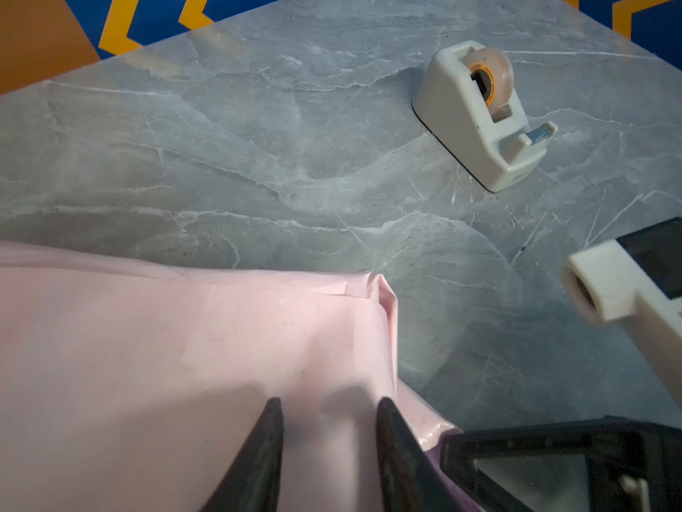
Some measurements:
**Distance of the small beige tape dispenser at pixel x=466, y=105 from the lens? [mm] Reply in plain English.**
That's 229 mm.

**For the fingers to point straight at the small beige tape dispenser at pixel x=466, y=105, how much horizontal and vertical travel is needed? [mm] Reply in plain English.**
Move 112 mm to the right and 83 mm up to align with the small beige tape dispenser at pixel x=466, y=105.

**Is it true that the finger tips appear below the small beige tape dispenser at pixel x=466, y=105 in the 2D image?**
Yes.

